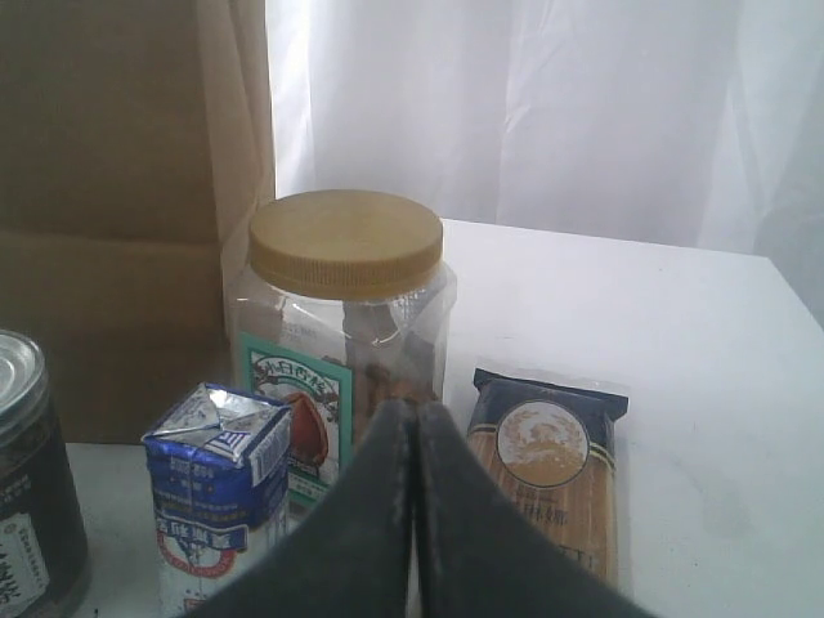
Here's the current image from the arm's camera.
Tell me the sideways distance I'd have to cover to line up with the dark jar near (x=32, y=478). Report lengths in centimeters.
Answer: left 14.4 cm
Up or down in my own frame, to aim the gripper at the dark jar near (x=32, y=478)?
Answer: down
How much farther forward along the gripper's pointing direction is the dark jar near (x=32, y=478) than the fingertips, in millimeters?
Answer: ~105 mm
